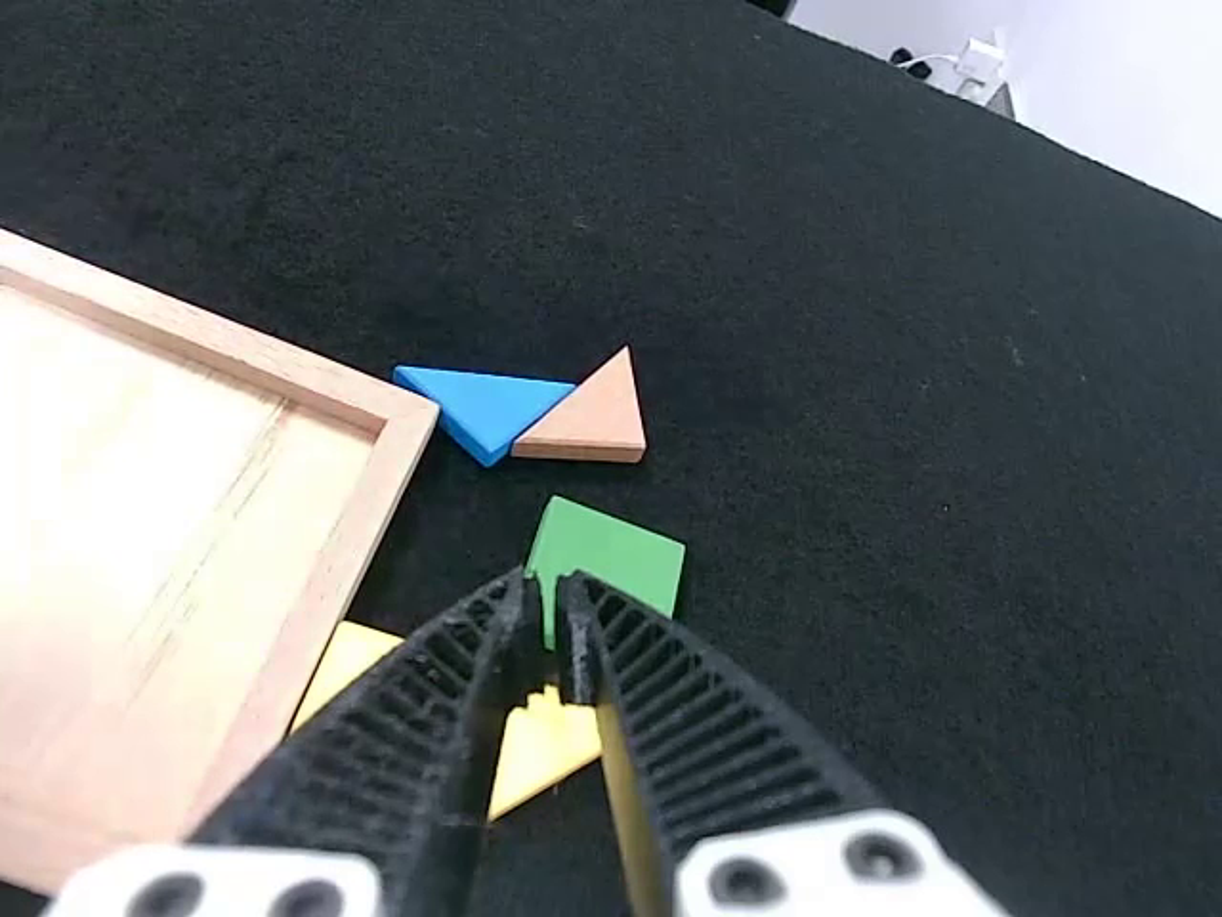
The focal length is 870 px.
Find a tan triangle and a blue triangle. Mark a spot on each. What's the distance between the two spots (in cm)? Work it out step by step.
Tan triangle: at (592, 425), depth: about 21.5 cm
Blue triangle: at (476, 404), depth: about 20.9 cm
Difference in the image plane: about 2.8 cm
Depth difference = 21.5 - 20.9 = 0.6 cm
Total distance = sqrt(difference in the image plane^2 + depth difference^2) = sqrt(2.8^2 + 0.6^2) = 2.9 cm
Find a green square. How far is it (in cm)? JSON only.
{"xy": [613, 553], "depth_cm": 19.6}
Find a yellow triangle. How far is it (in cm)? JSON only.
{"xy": [537, 746], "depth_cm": 17.8}
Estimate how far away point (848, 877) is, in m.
0.077
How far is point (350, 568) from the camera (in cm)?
18.4
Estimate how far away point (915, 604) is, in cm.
22.4
